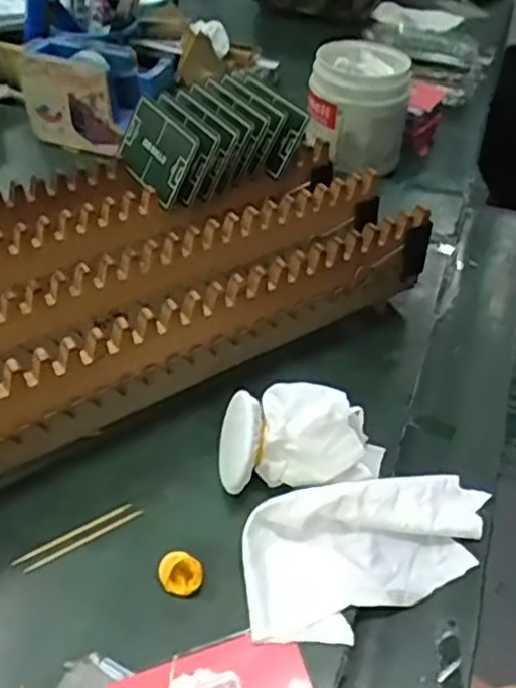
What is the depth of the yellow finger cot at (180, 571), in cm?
32.9
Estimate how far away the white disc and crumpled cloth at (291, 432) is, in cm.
37.9
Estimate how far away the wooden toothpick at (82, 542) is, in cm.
34.5
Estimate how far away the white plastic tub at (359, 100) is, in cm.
66.6
